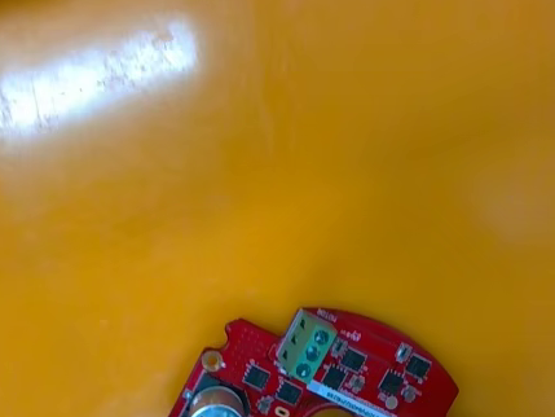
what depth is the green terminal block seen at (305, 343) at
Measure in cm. It's roughly 15 cm from the lens.
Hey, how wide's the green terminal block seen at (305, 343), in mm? It measures about 12 mm.
